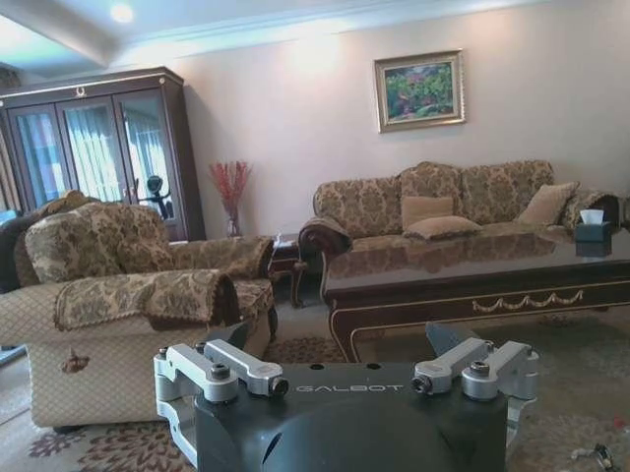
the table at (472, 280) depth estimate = 1.62 m
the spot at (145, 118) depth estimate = 3.39 m
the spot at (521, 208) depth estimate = 3.31 m
